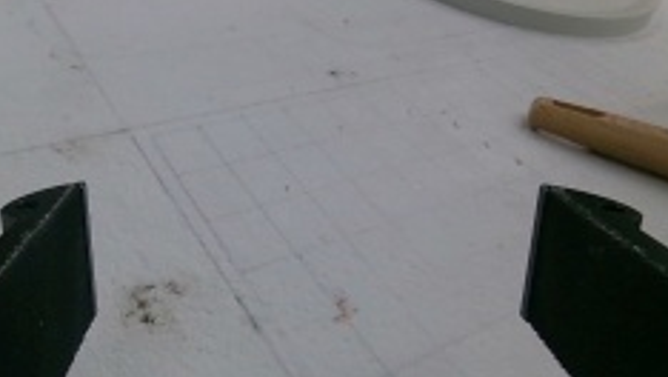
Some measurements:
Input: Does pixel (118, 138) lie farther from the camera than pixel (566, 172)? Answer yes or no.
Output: No
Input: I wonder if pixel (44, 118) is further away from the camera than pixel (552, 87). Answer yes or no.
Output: No
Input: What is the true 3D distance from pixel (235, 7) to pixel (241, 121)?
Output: 105 mm
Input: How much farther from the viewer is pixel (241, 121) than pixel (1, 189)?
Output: 59 mm
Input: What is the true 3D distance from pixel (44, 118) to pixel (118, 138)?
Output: 30 mm
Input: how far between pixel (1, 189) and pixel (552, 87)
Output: 266 mm
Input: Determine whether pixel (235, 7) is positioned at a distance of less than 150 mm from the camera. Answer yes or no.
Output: No
